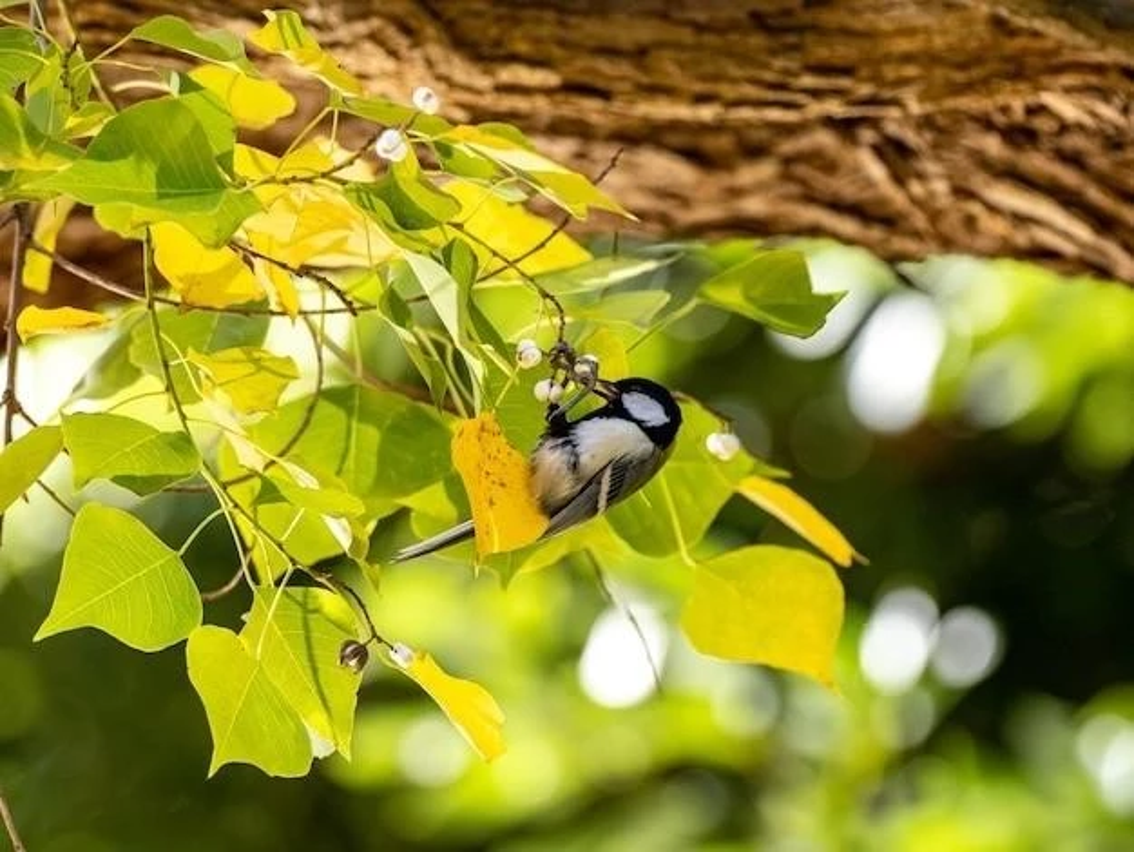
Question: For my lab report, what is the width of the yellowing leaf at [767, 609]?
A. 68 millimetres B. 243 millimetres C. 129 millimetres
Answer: A

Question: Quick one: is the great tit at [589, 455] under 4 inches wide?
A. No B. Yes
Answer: B

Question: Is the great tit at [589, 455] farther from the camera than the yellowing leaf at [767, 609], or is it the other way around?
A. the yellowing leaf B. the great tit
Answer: A

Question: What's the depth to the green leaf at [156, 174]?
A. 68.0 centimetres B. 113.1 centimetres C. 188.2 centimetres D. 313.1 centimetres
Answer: B

